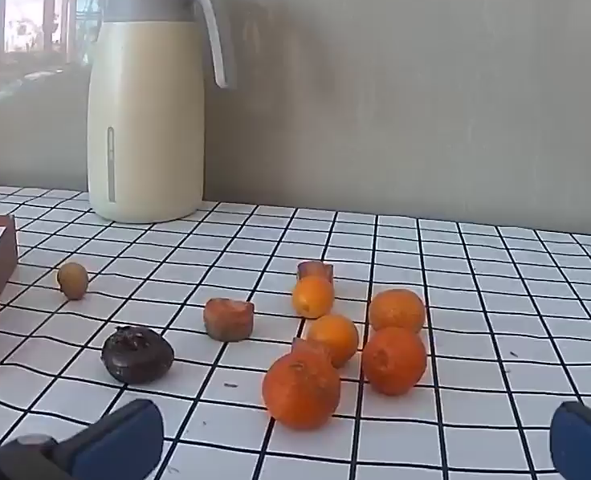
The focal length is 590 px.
- What's the z-distance of pixel (141,360) from the camera? Answer in a sentence.
- It's about 0.351 m away.
- Does the camera see pixel (328,258) from a shorter distance than pixel (312,171)?
- yep
- Estimate the distance that separates pixel (141,360) and pixel (23,44). Tell me briefly.
- Approximately 0.609 m.
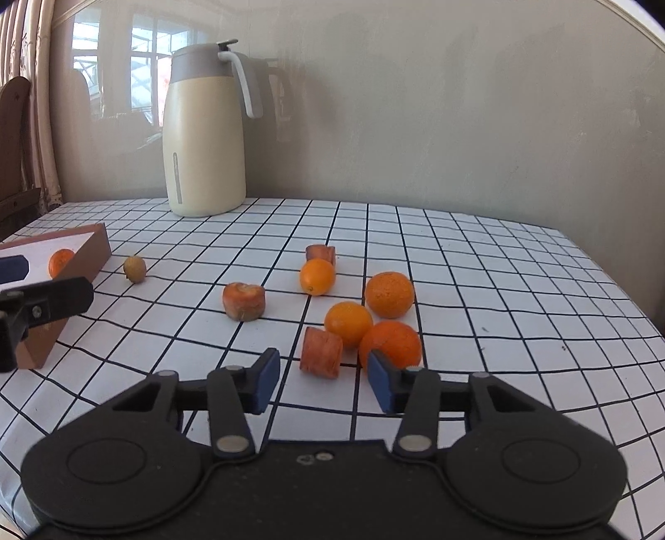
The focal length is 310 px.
- What's the z-distance of pixel (351,337) from the camera? Answer in a sentence.
- It's about 0.205 m away.
- Does the camera see pixel (252,408) from a shorter distance than pixel (183,109)?
- yep
- Estimate the distance that separates pixel (108,387) and pixel (551,102). Tell me briefly.
- Approximately 0.732 m.
